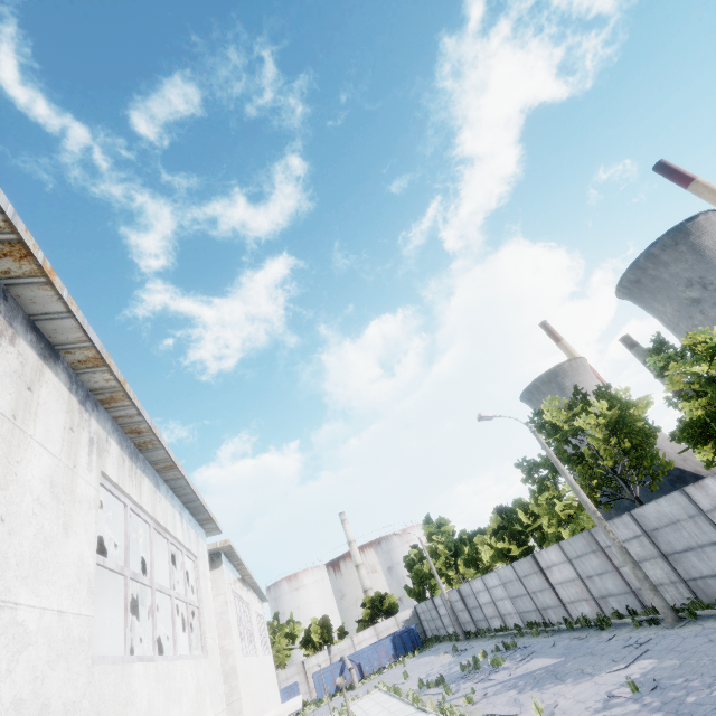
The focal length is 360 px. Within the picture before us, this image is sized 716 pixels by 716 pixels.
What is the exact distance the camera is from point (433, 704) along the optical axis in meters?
17.2

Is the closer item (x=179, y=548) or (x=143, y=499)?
(x=143, y=499)

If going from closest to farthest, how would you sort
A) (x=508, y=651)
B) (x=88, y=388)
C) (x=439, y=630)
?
(x=88, y=388)
(x=508, y=651)
(x=439, y=630)

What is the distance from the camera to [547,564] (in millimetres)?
21562

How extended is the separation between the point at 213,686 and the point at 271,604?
78827mm

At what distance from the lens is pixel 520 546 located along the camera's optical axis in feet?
99.3

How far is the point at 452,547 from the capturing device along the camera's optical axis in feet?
127

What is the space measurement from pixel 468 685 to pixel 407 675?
12035mm

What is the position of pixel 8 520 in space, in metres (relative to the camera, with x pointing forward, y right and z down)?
(2.86, -2.79, 1.30)

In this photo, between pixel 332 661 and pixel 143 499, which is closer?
pixel 143 499

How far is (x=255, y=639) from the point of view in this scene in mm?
16672

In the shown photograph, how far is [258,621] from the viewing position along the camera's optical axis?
67.8 feet

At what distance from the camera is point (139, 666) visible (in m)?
4.52

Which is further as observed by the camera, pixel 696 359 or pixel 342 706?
pixel 342 706

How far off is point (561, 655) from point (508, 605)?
1143 centimetres

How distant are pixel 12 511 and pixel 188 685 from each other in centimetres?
545

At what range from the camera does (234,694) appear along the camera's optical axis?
34.0 feet

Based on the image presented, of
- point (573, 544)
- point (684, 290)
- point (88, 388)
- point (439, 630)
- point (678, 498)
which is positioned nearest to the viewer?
point (88, 388)

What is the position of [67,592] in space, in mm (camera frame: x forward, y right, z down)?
(3410, -2765, 2233)

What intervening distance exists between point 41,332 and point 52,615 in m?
2.82

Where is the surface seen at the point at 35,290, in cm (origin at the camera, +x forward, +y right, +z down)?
(363, -327, -69)

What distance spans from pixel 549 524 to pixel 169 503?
28463mm

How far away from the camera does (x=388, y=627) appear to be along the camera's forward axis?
4512 centimetres
